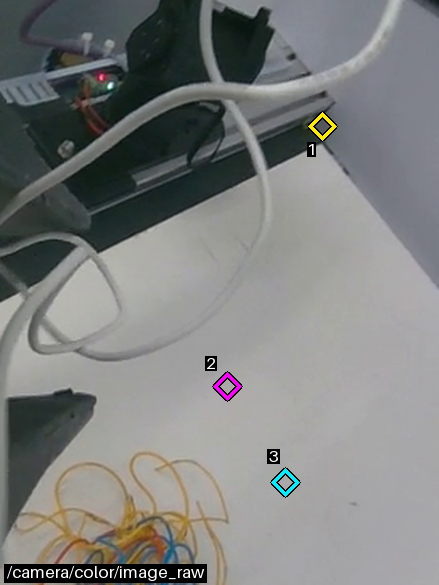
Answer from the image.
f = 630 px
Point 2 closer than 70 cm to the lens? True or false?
true

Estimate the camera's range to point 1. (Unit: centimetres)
Looks like 79.5 cm.

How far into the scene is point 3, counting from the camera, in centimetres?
Around 46.3 cm.

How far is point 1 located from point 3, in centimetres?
Roughly 48.4 cm in a straight line.

